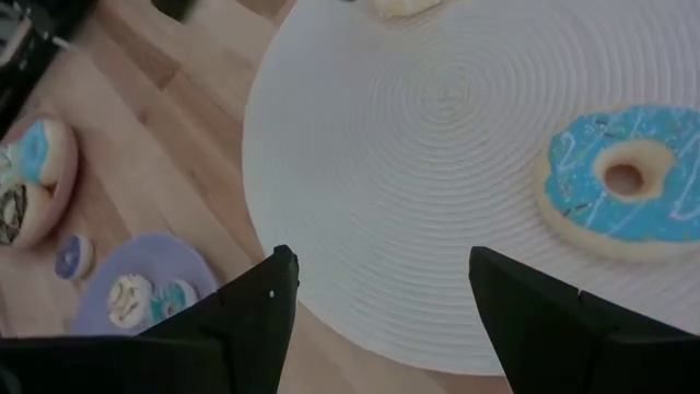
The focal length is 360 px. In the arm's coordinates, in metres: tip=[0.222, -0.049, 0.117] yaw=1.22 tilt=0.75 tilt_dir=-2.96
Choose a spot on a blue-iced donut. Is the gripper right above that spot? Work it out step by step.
Blue-iced donut: pixel (619, 180)
Going straight down, the gripper lands at: (457, 277)
Gap right in the image ≈ 0.091 m
Gap up in the image ≈ 0.048 m
Image right, in the arm's axes = (cos(yaw), sin(yaw)) = (cos(1.22), sin(1.22)) = (0.344, 0.939)
Image up, in the arm's axes = (-sin(yaw), cos(yaw)) = (-0.939, 0.344)
Move = gap right * image right + gap up * image up = 0.091 * (0.344, 0.939) + 0.048 * (-0.939, 0.344) = (-0.014, 0.102) m
New position = tip + move = (0.222, -0.049) + (-0.014, 0.102) = (0.208, 0.053) m
Length of the move = sqrt((-0.014)^2 + 0.102^2) = 0.103 m
Lined up (within 0.02 m)? 0.103 >= 0.02, so no
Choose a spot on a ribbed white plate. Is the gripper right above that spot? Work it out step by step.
Ribbed white plate: pixel (439, 164)
Going straight down, the gripper lands at: (457, 277)
Gap right in the image ≈ -0.006 m
Gap up in the image ≈ 0.074 m
Image right, in the arm's axes = (cos(yaw), sin(yaw)) = (cos(1.22), sin(1.22)) = (0.344, 0.939)
Image up, in the arm's axes = (-sin(yaw), cos(yaw)) = (-0.939, 0.344)
Move = gap right * image right + gap up * image up = -0.006 * (0.344, 0.939) + 0.074 * (-0.939, 0.344) = (-0.072, 0.020) m
New position = tip + move = (0.222, -0.049) + (-0.072, 0.020) = (0.150, -0.029) m
Length of the move = sqrt((-0.072)^2 + 0.020^2) = 0.075 m
Lined up (within 0.02 m)? 0.075 >= 0.02, so no
